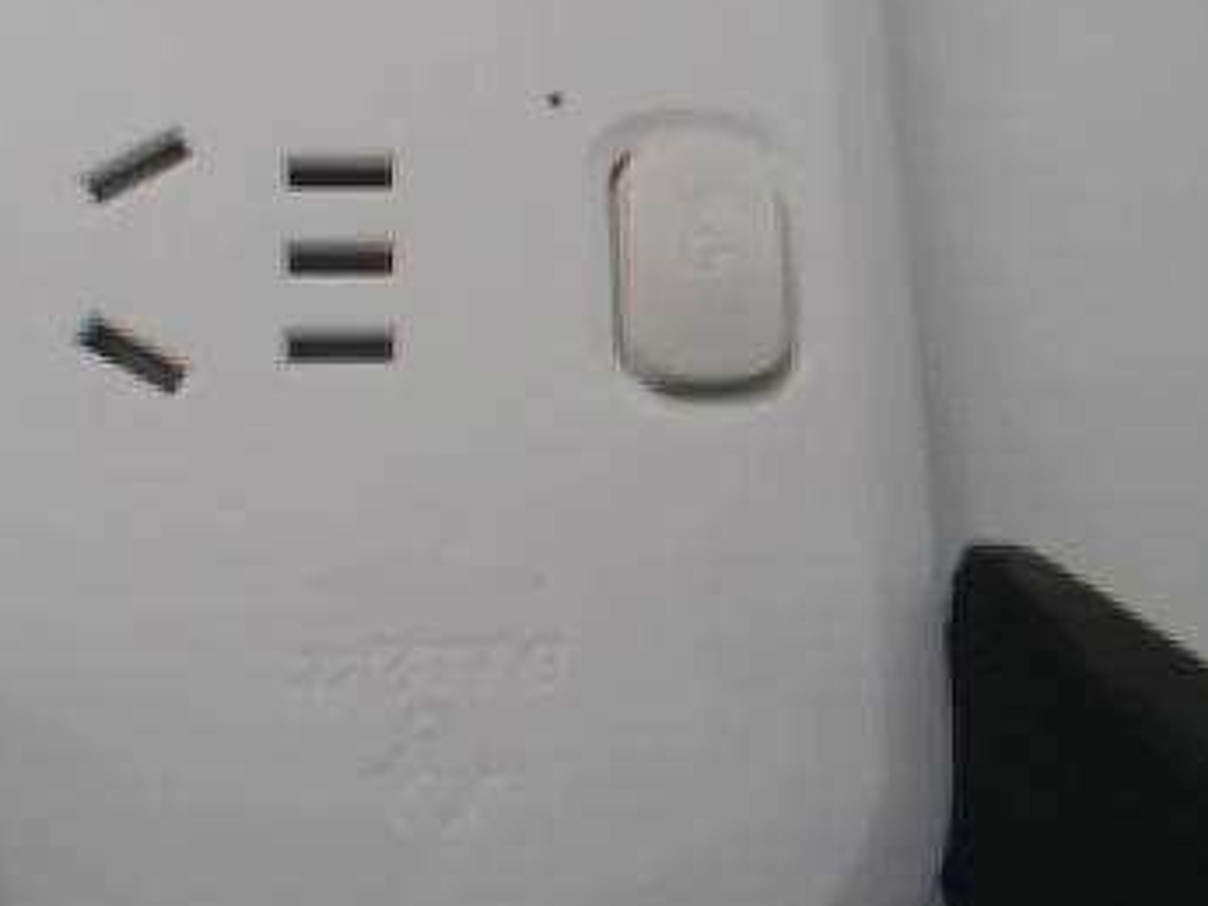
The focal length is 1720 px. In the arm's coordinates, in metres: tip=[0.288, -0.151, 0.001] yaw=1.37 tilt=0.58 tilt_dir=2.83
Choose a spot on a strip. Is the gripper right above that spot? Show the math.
Strip: at (414, 578)
Where the gripper would land: (430, 752)
Gap right in the image ≈ -0.003 m
Gap up in the image ≈ 0.011 m
Image right, in the arm's axes = (cos(yaw), sin(yaw)) = (cos(1.37), sin(1.37)) = (0.199, 0.980)
Image up, in the arm's axes = (-sin(yaw), cos(yaw)) = (-0.980, 0.199)
Move = gap right × image right + gap up × image up = -0.003 × (0.199, 0.980) + 0.011 × (-0.980, 0.199) = (-0.011, -0.001) m
Goal = tip + move = (0.288, -0.151) + (-0.011, -0.001) = (0.277, -0.152) m
Length of the move = √((-0.011)² + (-0.001)²) = 0.011 m
Lined up (within 0.02 m)? 0.011 < 0.02, so yes
